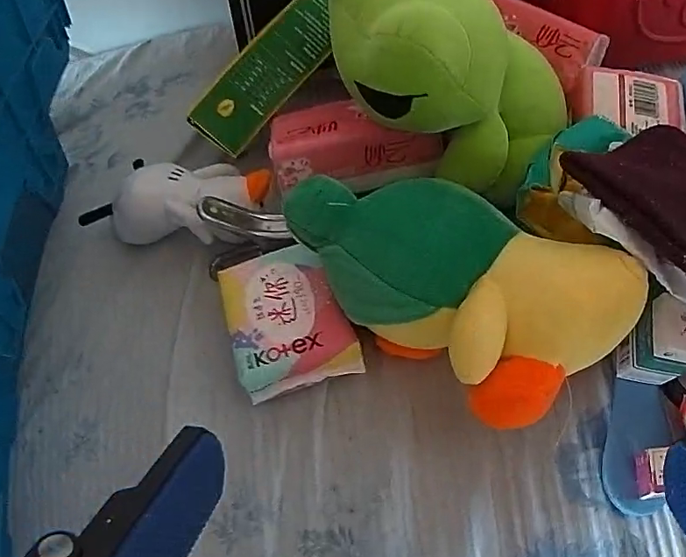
From the look of it, the spot at pixel (117, 519) is 82 mm from the camera.
The real-world distance between the spot at pixel (682, 270) and the spot at pixel (117, 519) is approximately 264 mm.
The spot at pixel (457, 207) lies at roughly 282 mm from the camera.
From the look of it, the spot at pixel (83, 398) is 348 mm from the camera.
The camera sees the spot at pixel (385, 294) at a depth of 271 mm.
